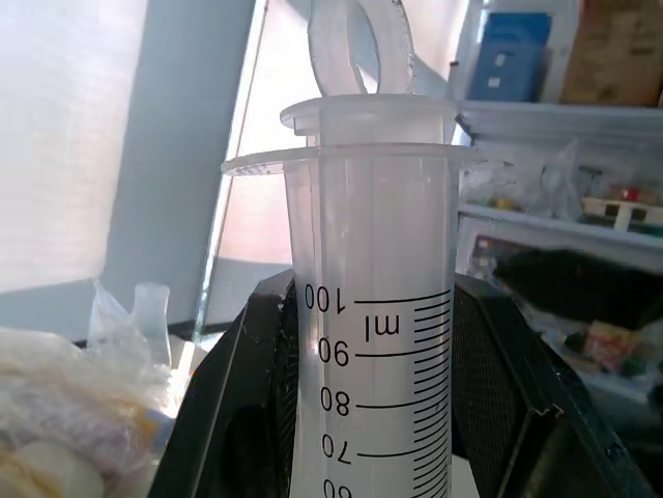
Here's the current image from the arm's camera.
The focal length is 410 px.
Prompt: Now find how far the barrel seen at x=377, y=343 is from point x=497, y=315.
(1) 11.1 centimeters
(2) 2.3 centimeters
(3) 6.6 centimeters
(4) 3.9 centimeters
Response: 2

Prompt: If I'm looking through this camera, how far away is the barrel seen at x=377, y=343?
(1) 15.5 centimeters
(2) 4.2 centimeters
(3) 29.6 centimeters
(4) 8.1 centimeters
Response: 4

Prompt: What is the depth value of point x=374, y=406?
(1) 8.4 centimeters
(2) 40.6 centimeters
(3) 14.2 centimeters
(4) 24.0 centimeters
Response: 1

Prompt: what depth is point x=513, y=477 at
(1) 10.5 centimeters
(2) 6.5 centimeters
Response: 2

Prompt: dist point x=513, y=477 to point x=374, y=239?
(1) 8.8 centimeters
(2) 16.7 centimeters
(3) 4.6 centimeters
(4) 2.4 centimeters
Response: 3

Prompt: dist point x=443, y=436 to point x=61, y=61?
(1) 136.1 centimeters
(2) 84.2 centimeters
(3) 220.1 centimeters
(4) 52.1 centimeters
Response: 2

